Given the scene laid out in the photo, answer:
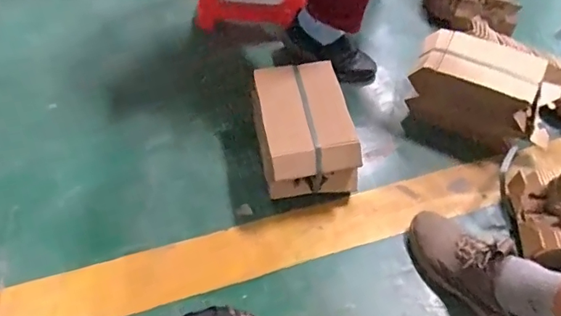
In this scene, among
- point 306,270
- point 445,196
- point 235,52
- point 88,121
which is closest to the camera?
point 306,270

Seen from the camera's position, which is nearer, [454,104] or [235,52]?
[454,104]

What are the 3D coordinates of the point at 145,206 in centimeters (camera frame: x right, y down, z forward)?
(-26.0, 9.3, 90.4)

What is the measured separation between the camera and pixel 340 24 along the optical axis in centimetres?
104.3

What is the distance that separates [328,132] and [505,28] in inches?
27.72

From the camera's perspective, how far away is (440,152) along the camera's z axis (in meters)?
1.01

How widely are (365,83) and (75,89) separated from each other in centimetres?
70.1

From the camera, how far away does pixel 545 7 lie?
1267 millimetres

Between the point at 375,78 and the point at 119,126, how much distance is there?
60.2 cm

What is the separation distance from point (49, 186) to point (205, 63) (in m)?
0.46

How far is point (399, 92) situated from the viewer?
107.4cm

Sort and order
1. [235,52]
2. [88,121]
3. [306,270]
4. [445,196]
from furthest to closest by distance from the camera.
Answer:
[235,52] > [88,121] > [445,196] > [306,270]

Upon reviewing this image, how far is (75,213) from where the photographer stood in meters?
0.89

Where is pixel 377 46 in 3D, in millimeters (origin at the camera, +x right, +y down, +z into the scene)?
(248, -285, 1184)

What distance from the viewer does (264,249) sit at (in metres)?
0.83

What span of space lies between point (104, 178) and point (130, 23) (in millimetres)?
604

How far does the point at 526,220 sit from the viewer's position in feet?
2.68

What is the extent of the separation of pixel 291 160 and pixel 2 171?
58.8 centimetres

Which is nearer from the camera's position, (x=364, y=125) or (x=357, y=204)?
(x=357, y=204)

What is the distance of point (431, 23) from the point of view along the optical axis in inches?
49.73

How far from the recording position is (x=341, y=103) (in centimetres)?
87.9

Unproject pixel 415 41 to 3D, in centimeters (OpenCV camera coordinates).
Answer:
(35.3, -30.6, 120.9)

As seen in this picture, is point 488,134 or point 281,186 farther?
point 488,134
